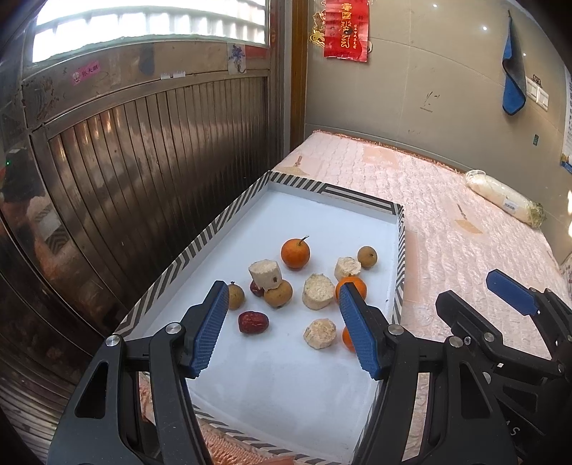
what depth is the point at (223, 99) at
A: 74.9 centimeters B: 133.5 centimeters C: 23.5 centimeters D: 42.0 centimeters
D

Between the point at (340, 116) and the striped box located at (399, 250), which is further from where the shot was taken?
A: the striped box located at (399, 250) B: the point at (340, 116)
B

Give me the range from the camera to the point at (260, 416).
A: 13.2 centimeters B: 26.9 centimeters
A

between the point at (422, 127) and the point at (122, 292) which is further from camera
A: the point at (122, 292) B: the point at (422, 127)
B

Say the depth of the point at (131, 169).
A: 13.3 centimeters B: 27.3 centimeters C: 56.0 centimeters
B

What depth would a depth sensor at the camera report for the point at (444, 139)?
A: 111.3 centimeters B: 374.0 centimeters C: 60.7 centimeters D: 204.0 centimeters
C

